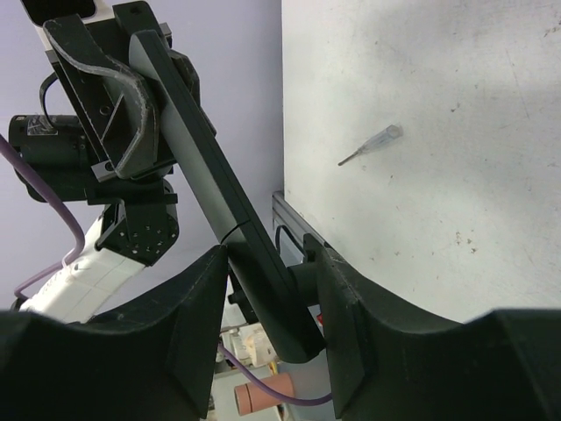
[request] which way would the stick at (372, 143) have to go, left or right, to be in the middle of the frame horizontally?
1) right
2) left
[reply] 2)
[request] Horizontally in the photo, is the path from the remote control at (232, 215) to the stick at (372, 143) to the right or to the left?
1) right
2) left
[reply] 1)
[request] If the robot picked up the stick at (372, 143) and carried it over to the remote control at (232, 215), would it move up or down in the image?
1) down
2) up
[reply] 1)
